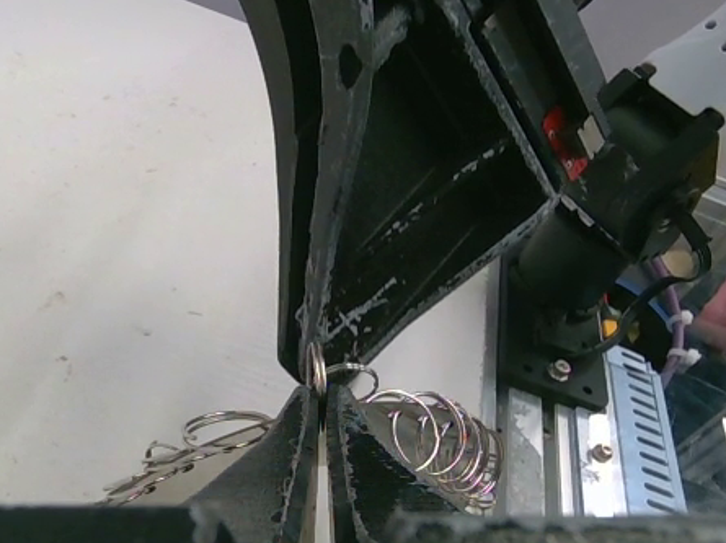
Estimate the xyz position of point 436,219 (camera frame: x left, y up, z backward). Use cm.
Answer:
(-1.9, 1.3, -16.7)

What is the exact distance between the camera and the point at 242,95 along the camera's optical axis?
0.526 m

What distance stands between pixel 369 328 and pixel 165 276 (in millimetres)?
225

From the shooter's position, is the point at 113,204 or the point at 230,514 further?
the point at 113,204

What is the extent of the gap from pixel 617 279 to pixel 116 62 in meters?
0.411

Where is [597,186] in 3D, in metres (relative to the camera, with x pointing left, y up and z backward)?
(-0.130, 0.047, -0.368)

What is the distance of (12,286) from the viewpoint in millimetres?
319

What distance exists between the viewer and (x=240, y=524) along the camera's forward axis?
6.8 centimetres

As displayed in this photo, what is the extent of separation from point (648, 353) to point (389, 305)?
1.173 ft

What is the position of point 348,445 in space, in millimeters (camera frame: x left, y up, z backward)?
(2, -29, -103)

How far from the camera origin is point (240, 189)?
43.7 centimetres

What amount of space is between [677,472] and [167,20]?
1.763 feet

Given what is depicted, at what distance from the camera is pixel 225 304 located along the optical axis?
35.7 centimetres

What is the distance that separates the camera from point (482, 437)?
0.343 m

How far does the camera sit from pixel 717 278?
0.559 m

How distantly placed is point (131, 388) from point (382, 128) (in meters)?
0.204

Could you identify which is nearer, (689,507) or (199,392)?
(199,392)

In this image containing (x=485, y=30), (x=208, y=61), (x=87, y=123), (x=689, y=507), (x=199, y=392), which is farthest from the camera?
(x=208, y=61)

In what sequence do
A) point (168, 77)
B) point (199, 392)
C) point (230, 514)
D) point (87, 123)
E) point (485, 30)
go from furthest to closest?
point (168, 77) → point (87, 123) → point (199, 392) → point (485, 30) → point (230, 514)

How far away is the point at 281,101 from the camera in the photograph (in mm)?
171

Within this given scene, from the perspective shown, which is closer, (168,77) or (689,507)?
(689,507)

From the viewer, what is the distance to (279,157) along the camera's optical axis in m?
0.175

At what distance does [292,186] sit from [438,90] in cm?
4.3
